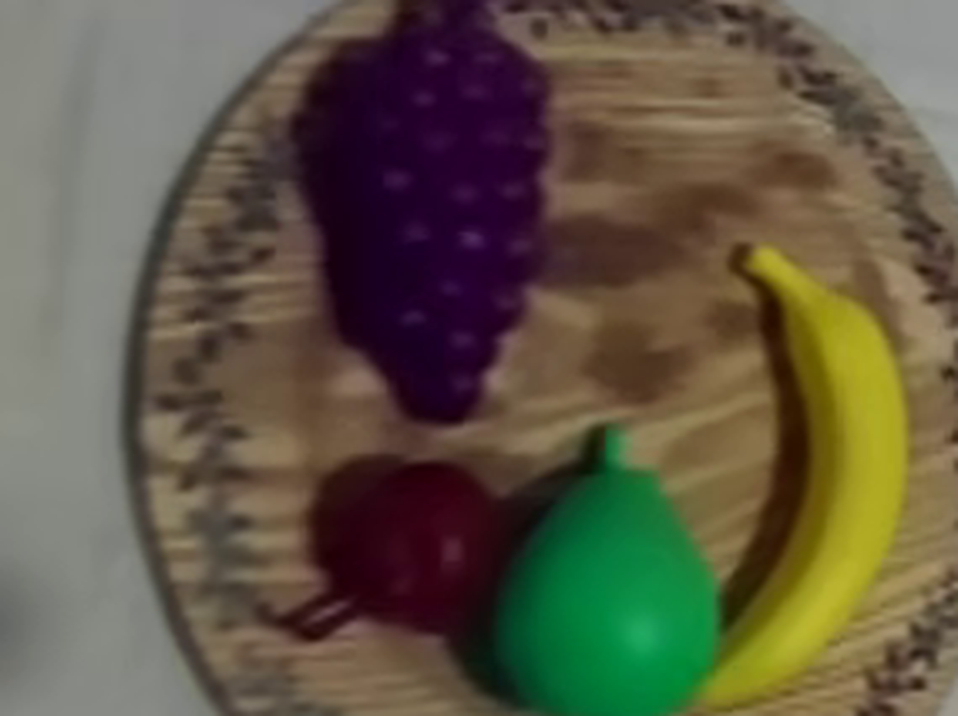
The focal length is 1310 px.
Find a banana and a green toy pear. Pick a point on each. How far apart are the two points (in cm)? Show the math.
Banana: pixel (788, 623), depth ~ 41.8 cm
Green toy pear: pixel (610, 606), depth ~ 37.4 cm
Difference in the image plane ~ 6.6 cm
Depth difference = 41.8 - 37.4 = 4.4 cm
Straight-line distance = sqrt(difference in the image plane**2 + depth difference**2) = sqrt(6.6**2 + 4.4**2) = 7.9 cm
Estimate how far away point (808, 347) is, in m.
0.435
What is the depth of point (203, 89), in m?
0.409
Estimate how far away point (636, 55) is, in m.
0.439
